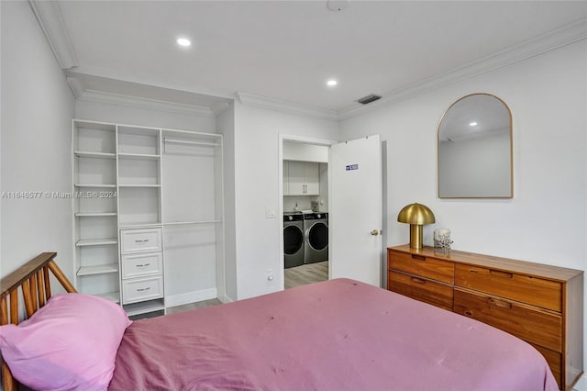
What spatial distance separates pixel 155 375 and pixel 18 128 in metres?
1.34

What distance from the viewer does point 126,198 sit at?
10.5 feet

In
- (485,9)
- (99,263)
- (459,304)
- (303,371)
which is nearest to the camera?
(303,371)

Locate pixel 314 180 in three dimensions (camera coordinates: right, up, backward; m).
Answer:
(0.42, 0.31, -5.90)

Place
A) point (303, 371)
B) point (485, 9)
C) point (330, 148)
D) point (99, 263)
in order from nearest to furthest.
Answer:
1. point (303, 371)
2. point (485, 9)
3. point (99, 263)
4. point (330, 148)

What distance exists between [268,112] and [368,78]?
1.21m

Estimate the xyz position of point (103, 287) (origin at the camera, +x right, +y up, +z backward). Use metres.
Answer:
(-2.06, -1.00, -3.11)

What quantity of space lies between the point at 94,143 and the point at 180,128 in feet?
2.96

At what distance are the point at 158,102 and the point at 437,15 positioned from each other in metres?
2.88

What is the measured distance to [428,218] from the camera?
106 inches

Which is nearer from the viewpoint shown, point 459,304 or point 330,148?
point 459,304

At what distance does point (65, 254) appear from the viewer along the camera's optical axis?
240cm

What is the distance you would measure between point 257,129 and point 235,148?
37 centimetres

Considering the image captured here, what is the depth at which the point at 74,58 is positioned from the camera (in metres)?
2.29

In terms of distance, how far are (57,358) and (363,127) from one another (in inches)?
138

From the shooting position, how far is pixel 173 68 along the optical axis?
2539 mm

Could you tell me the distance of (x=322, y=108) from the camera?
3768mm

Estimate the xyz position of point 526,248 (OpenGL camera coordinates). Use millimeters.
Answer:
(1810, -410, -2232)

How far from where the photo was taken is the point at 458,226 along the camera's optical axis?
8.75 feet

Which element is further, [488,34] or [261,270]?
[261,270]

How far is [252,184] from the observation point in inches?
131

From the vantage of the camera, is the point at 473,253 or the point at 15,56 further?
the point at 473,253

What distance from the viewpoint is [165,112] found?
3395 millimetres
